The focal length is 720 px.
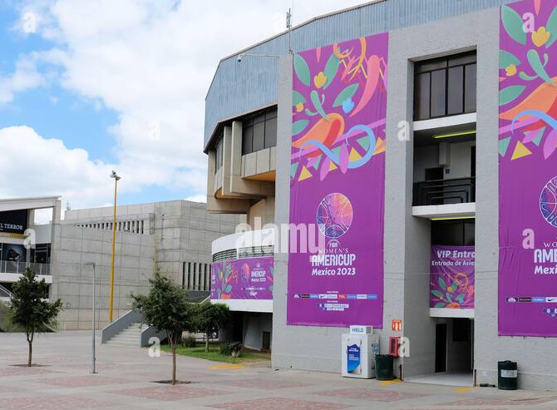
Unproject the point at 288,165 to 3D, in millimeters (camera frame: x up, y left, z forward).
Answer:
(1686, -453, 31413)

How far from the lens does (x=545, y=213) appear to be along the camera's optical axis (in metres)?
23.6

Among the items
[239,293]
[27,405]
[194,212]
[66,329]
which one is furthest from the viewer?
[194,212]

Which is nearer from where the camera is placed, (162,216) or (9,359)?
(9,359)

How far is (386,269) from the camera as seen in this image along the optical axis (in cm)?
2716

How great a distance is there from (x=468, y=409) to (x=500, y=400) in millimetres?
2514

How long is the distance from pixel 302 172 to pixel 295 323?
20.8ft

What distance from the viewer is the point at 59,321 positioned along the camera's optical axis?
63328mm

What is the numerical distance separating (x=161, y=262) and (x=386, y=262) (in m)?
51.5

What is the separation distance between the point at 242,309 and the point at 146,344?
9.64 meters

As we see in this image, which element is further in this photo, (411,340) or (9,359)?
(9,359)

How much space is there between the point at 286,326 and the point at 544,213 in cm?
1171

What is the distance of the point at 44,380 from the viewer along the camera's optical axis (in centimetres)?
2479

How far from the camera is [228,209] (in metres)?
47.7

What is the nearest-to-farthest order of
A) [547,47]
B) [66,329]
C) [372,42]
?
[547,47] < [372,42] < [66,329]

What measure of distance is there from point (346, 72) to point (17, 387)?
17249 mm

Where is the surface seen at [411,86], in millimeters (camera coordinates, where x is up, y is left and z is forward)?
(4479, -5080, 28075)

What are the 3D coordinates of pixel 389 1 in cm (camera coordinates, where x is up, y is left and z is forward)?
(928, -510, 3430)

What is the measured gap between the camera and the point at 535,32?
976 inches

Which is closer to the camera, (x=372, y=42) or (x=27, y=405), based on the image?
(x=27, y=405)

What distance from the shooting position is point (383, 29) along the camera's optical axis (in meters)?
34.1

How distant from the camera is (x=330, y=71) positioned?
3048 cm

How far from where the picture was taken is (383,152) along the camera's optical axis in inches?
1101
